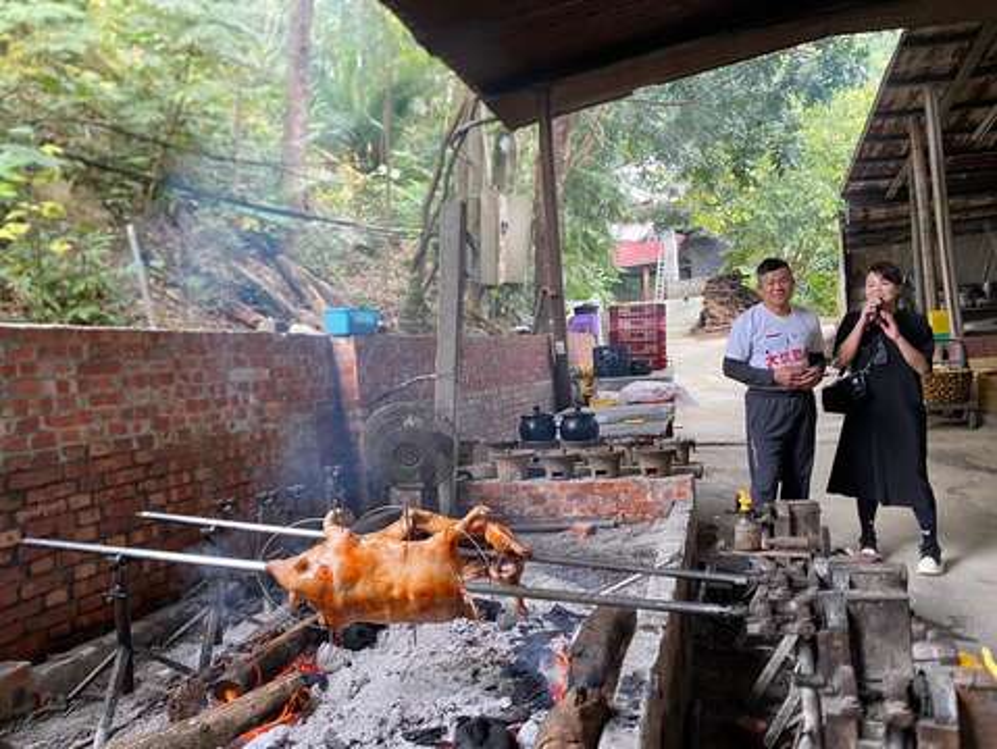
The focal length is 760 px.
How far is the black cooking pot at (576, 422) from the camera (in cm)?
626.6
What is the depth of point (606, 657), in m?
3.14
